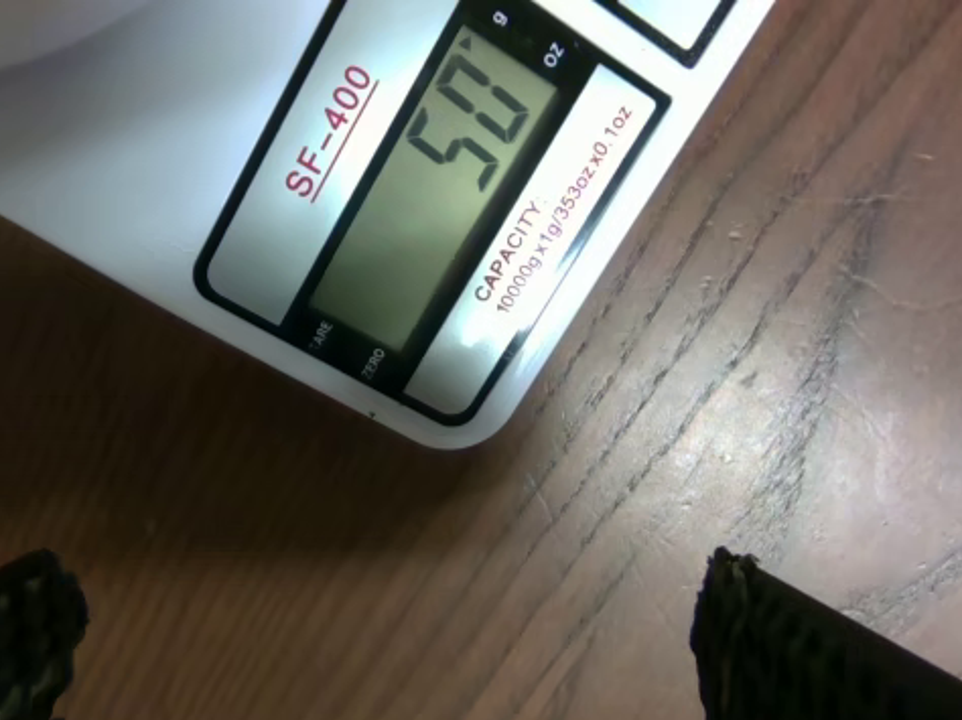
Any idea how wide the display is? No need to be exact. Use a full sentence. Measured across, the display comes to 2 cm.
What's the real length of the display, longest dimension? No need to be exact. Use a full sentence. Measured along its longest side, the display is about 5 cm.
Tell me the distance between the camera and the scale. No need to be exact. Use a full sentence. The depth of the scale is 11 cm.
